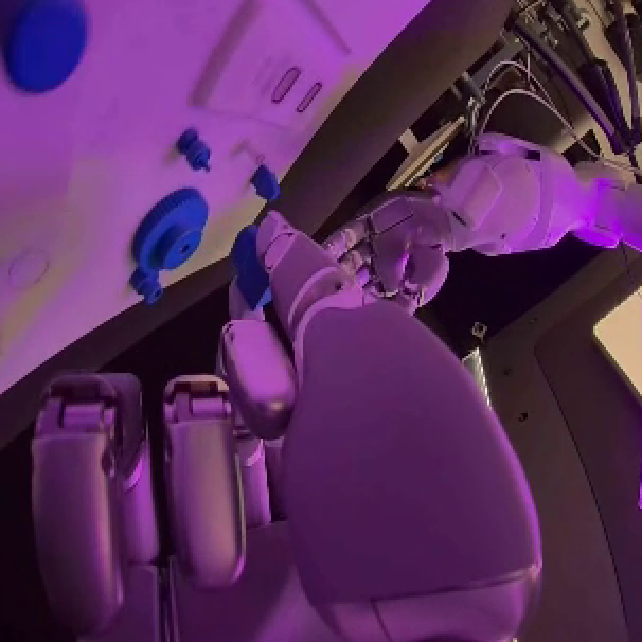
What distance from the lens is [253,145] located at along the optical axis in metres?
0.202

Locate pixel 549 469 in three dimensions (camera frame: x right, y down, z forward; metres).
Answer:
(1.424, 0.698, 1.336)

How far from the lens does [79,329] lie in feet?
0.562

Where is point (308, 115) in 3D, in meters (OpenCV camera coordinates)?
(-0.010, -0.135, 0.213)

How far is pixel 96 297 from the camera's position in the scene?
16.7cm

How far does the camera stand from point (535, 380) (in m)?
1.939

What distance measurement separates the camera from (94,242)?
0.430 ft

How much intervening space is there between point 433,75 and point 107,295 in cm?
49.3

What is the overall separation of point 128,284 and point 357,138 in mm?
339

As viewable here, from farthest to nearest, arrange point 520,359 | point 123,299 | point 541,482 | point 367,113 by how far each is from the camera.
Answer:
point 520,359, point 541,482, point 367,113, point 123,299

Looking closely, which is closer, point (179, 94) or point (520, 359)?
point (179, 94)

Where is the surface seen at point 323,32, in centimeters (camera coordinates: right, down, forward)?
(0.2, -14.0, 14.2)

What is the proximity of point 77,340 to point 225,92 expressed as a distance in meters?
0.193

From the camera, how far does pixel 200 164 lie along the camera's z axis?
0.468ft

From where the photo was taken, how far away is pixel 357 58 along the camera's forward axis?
0.194 meters

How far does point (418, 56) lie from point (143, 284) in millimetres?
353

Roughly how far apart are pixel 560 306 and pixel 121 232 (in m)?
3.164

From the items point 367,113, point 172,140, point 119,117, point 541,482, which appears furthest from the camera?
point 541,482

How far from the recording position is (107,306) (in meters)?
0.187

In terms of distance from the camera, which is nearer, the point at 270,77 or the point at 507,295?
the point at 270,77

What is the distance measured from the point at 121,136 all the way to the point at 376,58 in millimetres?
219

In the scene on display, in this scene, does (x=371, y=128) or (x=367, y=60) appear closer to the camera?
(x=367, y=60)

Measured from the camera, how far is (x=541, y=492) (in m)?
1.281
